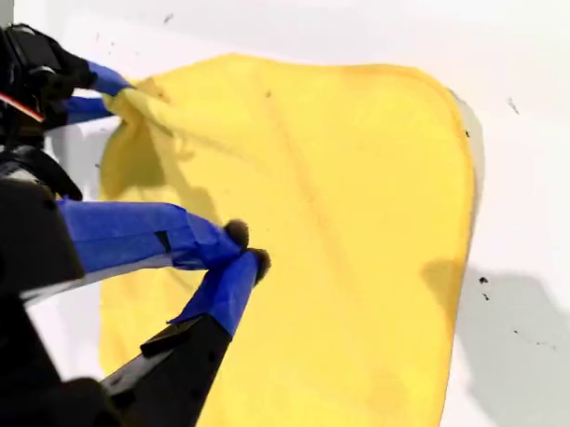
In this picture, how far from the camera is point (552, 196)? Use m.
Around 0.193 m.
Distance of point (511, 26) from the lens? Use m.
The depth is 0.197 m.
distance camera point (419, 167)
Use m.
The depth is 0.230 m.
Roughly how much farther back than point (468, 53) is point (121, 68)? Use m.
Roughly 0.188 m farther from the camera.
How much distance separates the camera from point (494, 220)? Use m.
That's 0.209 m.
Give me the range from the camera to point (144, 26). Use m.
I'd say 0.373 m.
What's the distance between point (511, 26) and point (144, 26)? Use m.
Roughly 0.299 m.
